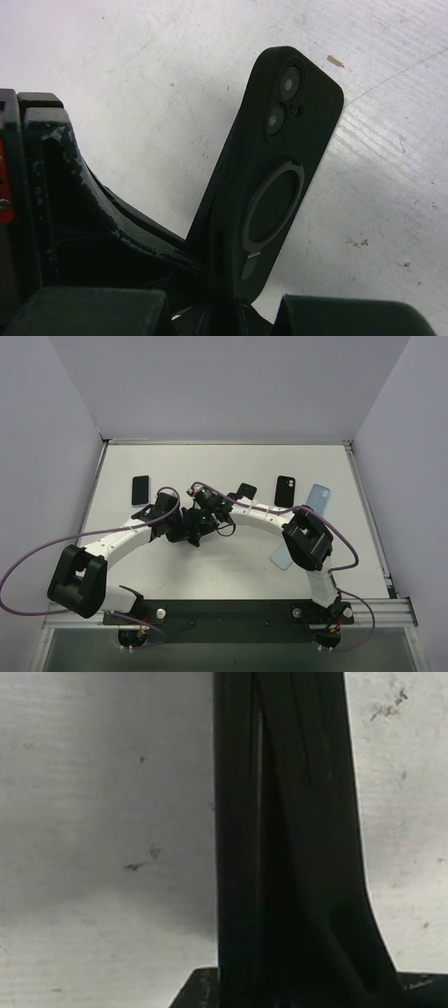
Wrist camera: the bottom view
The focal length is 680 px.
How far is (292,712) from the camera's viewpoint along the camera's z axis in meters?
0.130

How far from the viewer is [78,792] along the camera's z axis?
0.531 feet

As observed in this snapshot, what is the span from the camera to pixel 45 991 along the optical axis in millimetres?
181

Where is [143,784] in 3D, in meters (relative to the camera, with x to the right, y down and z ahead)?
(-0.019, -0.013, 0.167)

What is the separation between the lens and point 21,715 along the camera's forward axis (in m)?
0.150

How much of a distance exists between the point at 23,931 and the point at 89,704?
59 millimetres

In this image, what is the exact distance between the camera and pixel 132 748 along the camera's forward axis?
0.533ft

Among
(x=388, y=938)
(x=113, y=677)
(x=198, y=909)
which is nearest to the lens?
(x=113, y=677)

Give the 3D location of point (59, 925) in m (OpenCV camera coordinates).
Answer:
(-0.042, 0.022, 0.174)

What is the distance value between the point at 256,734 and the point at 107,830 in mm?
55

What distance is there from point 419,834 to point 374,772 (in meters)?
0.030

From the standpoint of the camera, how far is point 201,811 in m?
0.176

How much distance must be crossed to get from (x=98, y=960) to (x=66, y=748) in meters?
0.060

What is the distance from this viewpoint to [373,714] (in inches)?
7.21

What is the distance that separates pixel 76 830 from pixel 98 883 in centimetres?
1.6

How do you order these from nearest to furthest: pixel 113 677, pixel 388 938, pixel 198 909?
pixel 113 677 < pixel 198 909 < pixel 388 938

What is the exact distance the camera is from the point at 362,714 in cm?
18.2

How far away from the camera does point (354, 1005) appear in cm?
14.3

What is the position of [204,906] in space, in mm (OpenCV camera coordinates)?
(-5, 19, 189)

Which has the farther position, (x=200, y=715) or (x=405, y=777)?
(x=405, y=777)

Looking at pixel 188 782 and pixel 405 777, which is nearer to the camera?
pixel 188 782

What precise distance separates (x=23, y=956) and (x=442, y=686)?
134 millimetres
